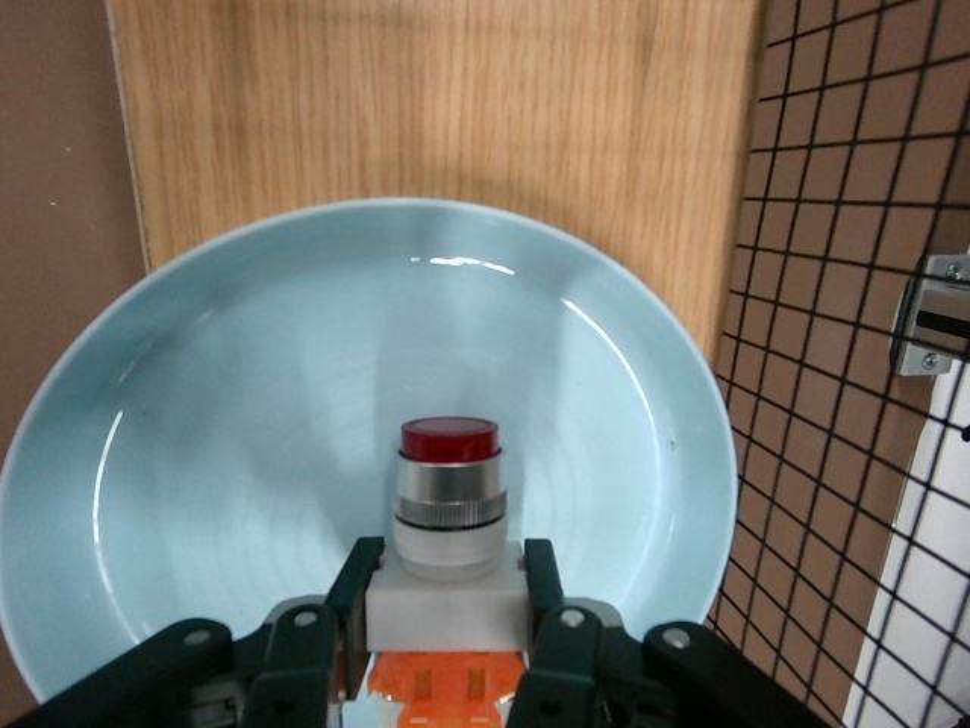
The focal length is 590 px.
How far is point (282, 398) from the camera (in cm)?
14.8
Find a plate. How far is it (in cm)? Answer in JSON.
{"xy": [256, 395], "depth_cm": 14.6}
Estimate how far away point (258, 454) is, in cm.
15.1
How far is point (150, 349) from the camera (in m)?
0.13
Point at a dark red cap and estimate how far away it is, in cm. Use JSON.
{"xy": [450, 439], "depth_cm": 13.4}
